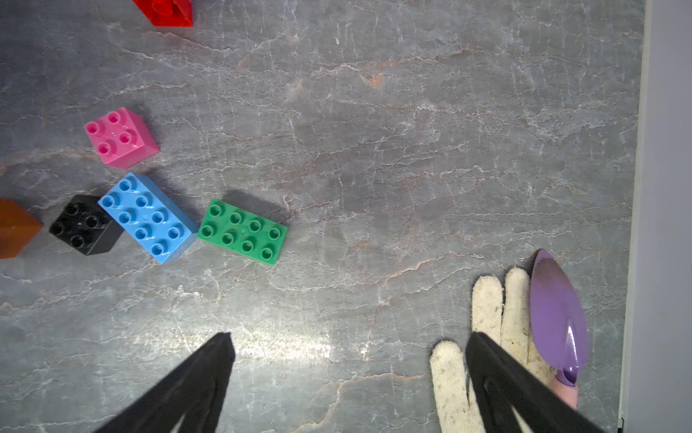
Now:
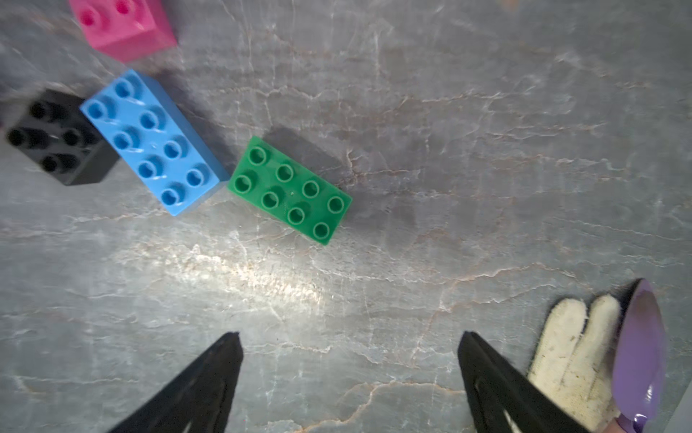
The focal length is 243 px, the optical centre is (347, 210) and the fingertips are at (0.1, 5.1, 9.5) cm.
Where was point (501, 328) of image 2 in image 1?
[436, 311]
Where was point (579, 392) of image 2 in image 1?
[518, 357]
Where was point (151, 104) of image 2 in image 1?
[143, 191]
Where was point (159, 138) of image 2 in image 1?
[148, 211]
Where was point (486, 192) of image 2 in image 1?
[393, 206]
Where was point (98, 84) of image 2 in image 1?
[108, 186]
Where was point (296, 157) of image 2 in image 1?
[247, 207]
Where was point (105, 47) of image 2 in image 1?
[113, 162]
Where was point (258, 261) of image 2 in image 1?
[228, 289]
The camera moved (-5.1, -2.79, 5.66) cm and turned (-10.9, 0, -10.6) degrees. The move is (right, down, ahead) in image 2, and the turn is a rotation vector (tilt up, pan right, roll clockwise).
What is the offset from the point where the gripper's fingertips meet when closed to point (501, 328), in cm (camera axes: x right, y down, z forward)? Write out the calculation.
Match in image 1: (436, 311)
Lens distortion: small
Without the rotation = (436, 311) rotated by (10.9, 0, 10.6) degrees = (416, 274)
Parallax in x = 416 - 501 = -85 px
Pixels from centre = 416 - 347 = 69 px
Depth = (focal length * move right - pixels from centre * move ahead) / parallax = (243 * (-5.1) - 69 * 5.66) / (-85) = (-1239.3 - 390.54) / (-85) = -1629.84 / (-85) = 19.2 cm
Right of the camera: about 12.2 cm
Down from the camera: about 8.7 cm
Offset = (right, down, depth) - fingertips = (12.2, 8.7, 19.2) - (0.1, 5.1, 9.5) = (12.1, 3.6, 9.7) cm
Between the fingers? no
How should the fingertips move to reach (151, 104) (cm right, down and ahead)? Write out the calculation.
Match in image 1: (143, 191)
Lens distortion: small
Without the rotation = (143, 191) rotated by (10.9, 0, 10.6) degrees = (145, 104)
Parallax in x = 145 - 151 = -6 px, too small to triangulate
Depth: about 12.2 cm
Right of the camera: about -9.9 cm
Down from the camera: about -5.0 cm
Offset = (right, down, depth) - fingertips = (-9.9, -5.0, 12.2) - (0.1, 5.1, 9.5) = (-10.0, -10.1, 2.7) cm
Between the fingers? no
